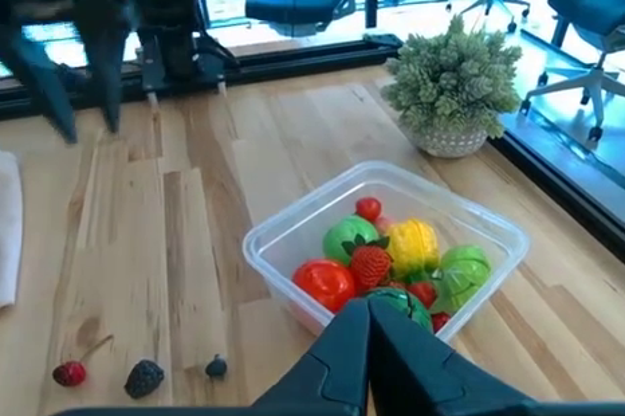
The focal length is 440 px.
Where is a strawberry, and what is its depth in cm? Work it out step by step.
Pixel: (370, 261)
Opposite edges: (348, 266), (387, 256)
Size in the image = sqrt((387 - 348)^2 + (266 - 256)^2) = 40 px
Real size ≈ 3.2 cm
Depth = focal length * real size / size in the image = 440 * 3.2 / 40 = 35.2 cm
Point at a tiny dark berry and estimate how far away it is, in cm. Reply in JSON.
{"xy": [148, 373], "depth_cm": 31.7}
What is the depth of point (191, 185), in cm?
50.8
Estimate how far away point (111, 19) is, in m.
0.27
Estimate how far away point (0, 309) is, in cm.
37.9
